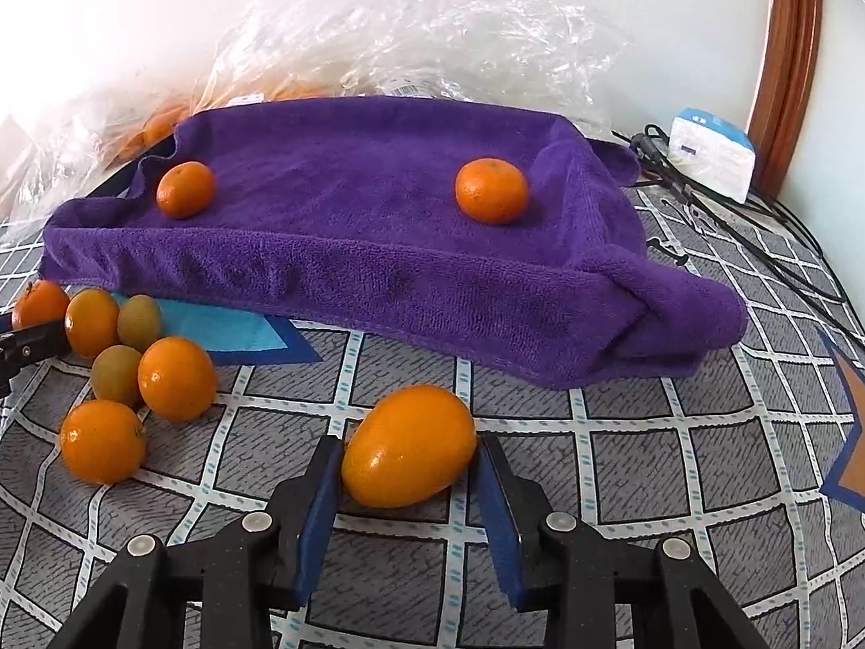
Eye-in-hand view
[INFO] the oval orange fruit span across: 4.2 cm
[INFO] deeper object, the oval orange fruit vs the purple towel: the purple towel
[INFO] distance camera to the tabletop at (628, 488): 11.1 cm
